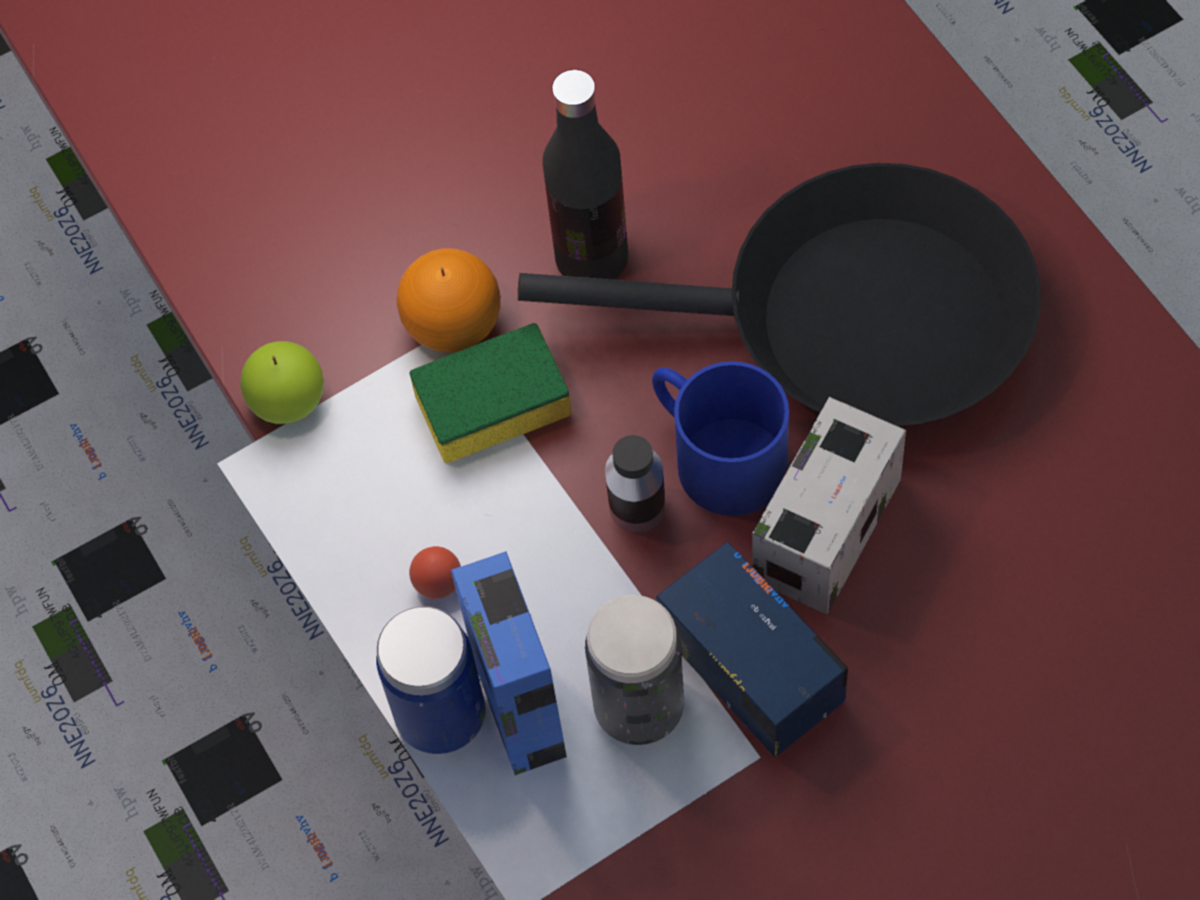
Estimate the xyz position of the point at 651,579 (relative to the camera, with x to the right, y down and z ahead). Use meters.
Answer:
(0.039, 0.098, 1.921)

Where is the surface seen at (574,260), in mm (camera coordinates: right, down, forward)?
(-20, -150, 2013)

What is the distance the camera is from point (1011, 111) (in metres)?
3.08

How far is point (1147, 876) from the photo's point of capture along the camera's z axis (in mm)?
1793

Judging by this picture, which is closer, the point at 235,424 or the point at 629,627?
the point at 629,627

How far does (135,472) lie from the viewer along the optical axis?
9.571ft

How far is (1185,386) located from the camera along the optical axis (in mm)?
1973

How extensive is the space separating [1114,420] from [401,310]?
0.56 metres

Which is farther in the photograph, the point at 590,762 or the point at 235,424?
the point at 235,424

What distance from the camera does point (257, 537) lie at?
2.87 meters

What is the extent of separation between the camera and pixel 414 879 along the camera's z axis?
2672 millimetres

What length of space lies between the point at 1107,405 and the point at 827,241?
262 millimetres

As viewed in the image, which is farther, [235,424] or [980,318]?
[235,424]

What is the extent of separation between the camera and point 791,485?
1.86 metres

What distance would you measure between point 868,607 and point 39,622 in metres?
1.25

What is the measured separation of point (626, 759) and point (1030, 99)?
1487 mm

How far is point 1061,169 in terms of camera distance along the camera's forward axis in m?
3.04
